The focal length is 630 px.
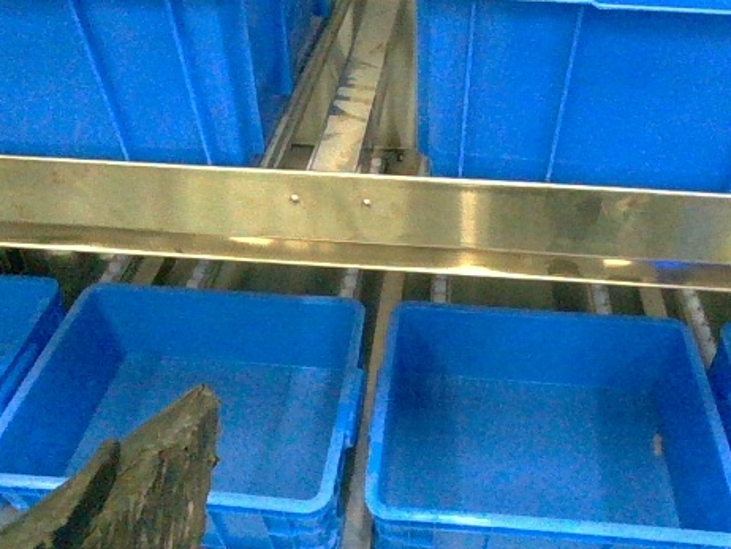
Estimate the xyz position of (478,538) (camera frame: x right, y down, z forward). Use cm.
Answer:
(13.0, 30.2, 71.4)

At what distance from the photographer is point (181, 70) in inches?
17.35

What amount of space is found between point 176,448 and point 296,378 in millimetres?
851

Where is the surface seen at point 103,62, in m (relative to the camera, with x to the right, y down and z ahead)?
(-0.180, -0.146, 0.445)

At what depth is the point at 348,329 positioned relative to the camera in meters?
0.889

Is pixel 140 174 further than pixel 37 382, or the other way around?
pixel 37 382

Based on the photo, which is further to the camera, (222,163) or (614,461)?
(614,461)

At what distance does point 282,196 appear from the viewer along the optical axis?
1.453 ft

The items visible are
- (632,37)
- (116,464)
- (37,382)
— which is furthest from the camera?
(37,382)

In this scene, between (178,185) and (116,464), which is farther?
(178,185)

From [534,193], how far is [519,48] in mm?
94

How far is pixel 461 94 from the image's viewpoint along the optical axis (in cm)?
42.5

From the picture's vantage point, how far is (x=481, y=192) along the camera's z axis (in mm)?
396

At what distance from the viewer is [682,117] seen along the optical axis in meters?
0.409

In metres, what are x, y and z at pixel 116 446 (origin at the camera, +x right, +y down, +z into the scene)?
(-0.033, 0.023, 0.085)

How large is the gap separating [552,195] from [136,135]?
1.013 ft

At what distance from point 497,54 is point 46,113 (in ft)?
1.086

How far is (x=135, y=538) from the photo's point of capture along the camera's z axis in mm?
77

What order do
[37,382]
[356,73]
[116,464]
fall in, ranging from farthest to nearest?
[37,382]
[356,73]
[116,464]

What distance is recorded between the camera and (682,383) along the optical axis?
2.642 feet

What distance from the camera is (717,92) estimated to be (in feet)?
1.292

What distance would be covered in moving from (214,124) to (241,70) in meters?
0.044
